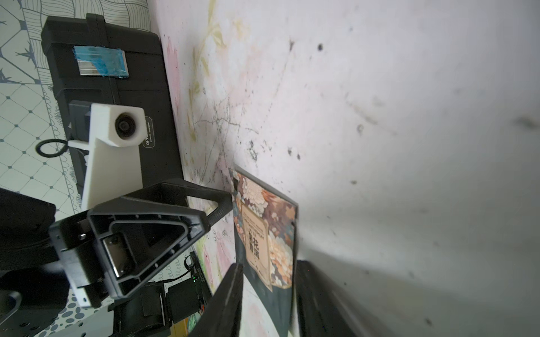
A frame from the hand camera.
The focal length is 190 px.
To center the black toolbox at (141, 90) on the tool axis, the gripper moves 0.255 metres to the left and 0.044 metres up.
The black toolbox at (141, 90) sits 0.424 metres from the gripper's fingertips.
